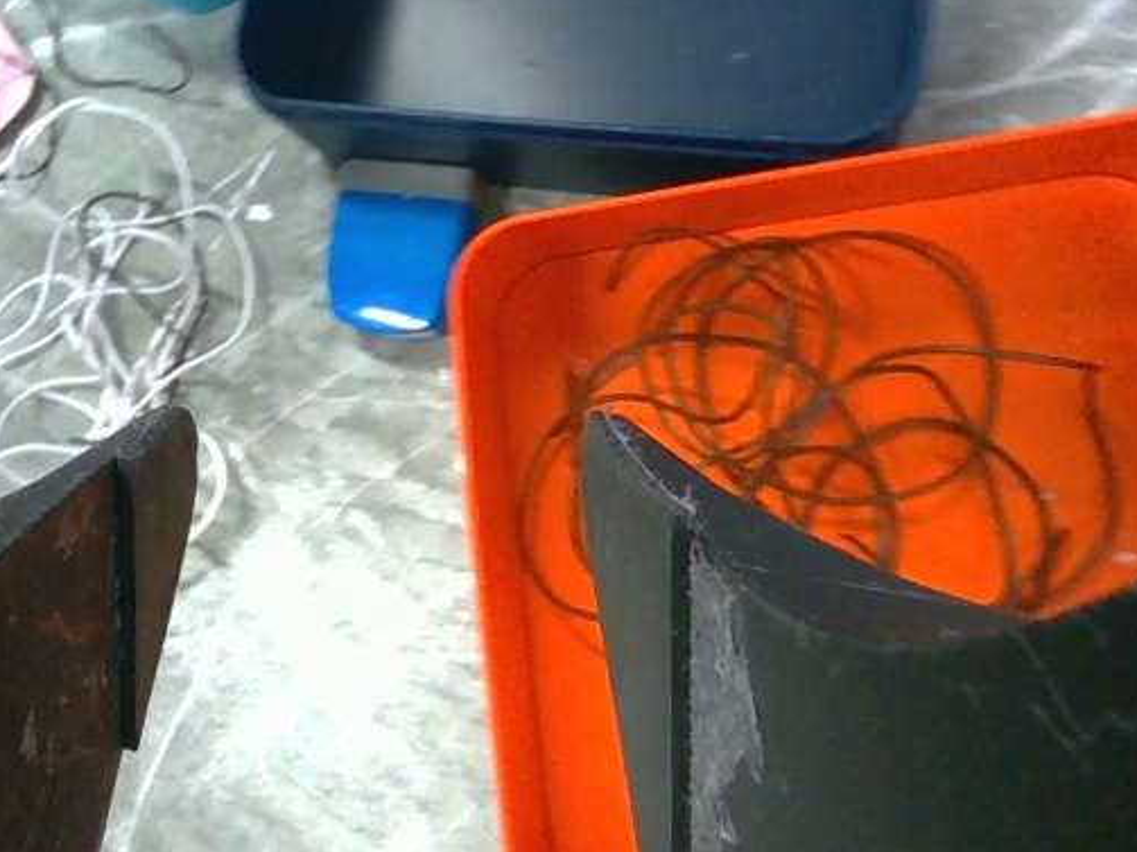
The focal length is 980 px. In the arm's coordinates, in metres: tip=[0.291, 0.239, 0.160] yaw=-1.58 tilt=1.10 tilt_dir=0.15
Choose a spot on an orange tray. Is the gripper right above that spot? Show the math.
Orange tray: at (484, 455)
Going straight down, the gripper lands at: (558, 473)
Gap right in the picture ≈ -0.014 m
Gap up in the picture ≈ 0.004 m
Picture right, in the arm's axes = (cos(yaw), sin(yaw)) = (cos(-1.58), sin(-1.58)) = (-0.009, -1.000)
Picture up, in the arm's axes = (-sin(yaw), cos(yaw)) = (1.000, -0.009)
Move = gap right · picture right + gap up · picture up = -0.014 · (-0.009, -1.000) + 0.004 · (1.000, -0.009) = (0.004, 0.014) m
New position = tip + move = (0.291, 0.239) + (0.004, 0.014) = (0.295, 0.253) m
Length of the move = √(0.004² + 0.014²) = 0.015 m
Lined up (within 0.02 m)? 0.015 < 0.02, so yes
